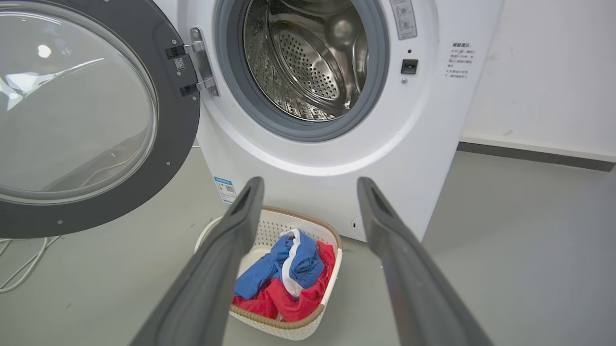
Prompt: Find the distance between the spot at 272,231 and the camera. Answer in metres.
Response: It's about 0.638 metres away.

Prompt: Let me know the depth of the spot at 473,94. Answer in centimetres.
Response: 34.3 centimetres from the camera.

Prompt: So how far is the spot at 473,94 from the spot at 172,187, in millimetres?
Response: Approximately 989 millimetres.

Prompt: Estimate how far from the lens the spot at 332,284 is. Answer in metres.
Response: It's 0.425 metres away.

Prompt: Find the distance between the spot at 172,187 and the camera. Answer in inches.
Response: The spot at 172,187 sits about 36.9 inches away.

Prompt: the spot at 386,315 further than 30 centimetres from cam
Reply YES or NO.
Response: YES

